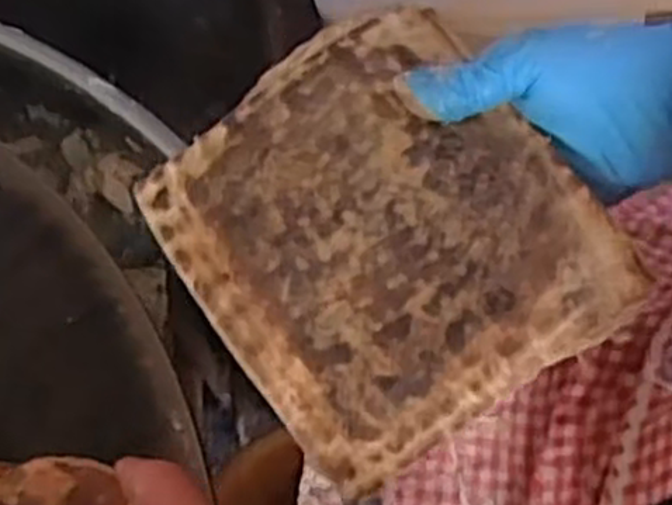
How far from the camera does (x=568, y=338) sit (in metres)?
0.364

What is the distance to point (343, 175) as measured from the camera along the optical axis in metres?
0.385

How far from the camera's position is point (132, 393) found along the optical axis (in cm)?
43.4

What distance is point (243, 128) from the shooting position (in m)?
0.399

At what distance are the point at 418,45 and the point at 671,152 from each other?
11.0 centimetres

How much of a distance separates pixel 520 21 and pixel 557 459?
43.8 centimetres

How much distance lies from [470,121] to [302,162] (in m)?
0.068

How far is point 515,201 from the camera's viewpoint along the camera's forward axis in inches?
14.91

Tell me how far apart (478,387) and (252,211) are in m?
0.108

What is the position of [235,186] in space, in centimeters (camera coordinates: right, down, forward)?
(-4.0, -2.6, 39.0)

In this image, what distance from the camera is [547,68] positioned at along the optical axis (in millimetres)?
370

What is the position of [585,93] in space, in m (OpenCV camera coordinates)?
(0.094, -0.060, 0.372)

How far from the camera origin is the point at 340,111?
1.296ft

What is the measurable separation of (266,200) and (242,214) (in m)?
0.011

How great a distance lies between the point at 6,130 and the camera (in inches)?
43.83

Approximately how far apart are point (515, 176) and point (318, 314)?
0.093 meters

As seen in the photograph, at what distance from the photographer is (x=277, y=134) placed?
0.395 meters

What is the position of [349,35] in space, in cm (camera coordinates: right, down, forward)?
(0.6, -9.0, 40.9)
